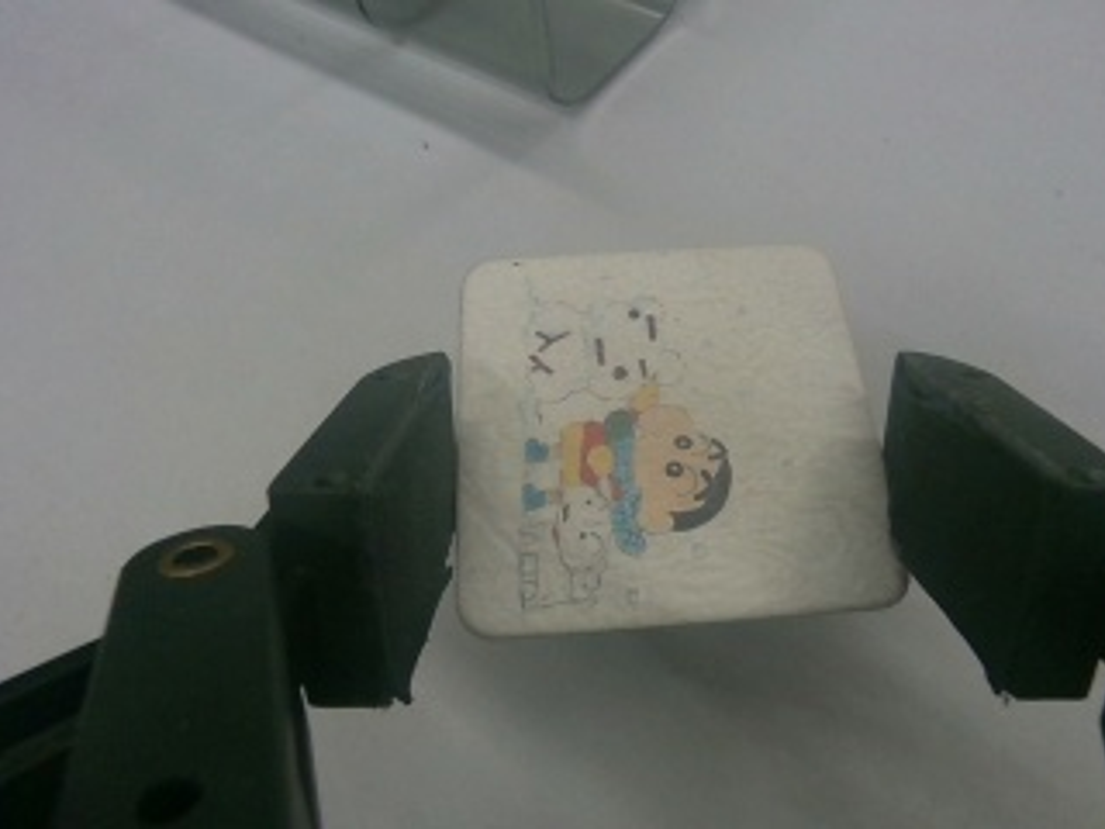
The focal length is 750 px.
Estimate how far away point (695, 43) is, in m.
0.198
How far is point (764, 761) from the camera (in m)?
0.112
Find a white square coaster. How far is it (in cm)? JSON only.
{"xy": [675, 492], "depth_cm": 8.9}
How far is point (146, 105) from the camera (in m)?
0.195
